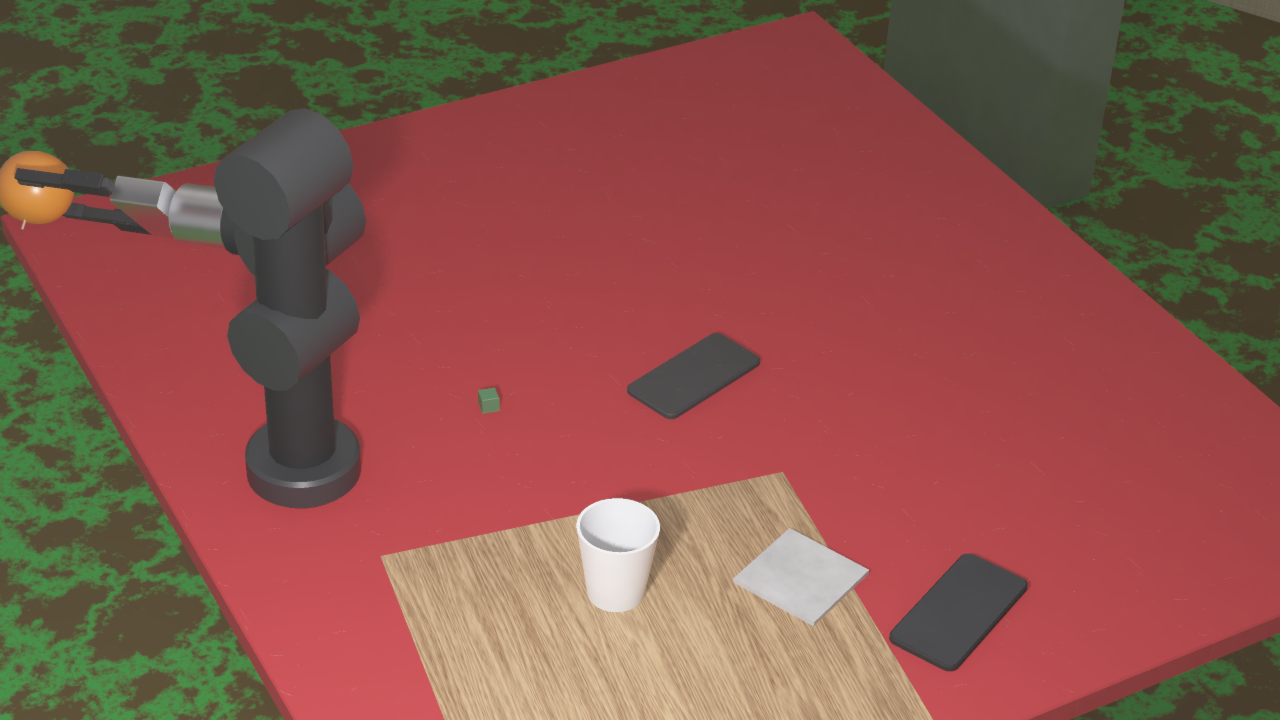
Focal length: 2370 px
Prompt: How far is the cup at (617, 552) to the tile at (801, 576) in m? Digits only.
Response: 0.21

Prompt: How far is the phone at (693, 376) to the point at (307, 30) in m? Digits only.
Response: 2.01

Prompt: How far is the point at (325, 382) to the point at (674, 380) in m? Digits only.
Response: 0.41

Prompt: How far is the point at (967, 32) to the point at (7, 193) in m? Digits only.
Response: 2.04

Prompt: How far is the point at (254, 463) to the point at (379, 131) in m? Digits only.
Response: 0.68

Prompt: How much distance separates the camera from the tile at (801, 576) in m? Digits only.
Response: 2.32

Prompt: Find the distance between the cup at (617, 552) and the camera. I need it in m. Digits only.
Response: 2.22

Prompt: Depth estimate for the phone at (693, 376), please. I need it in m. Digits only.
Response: 2.57

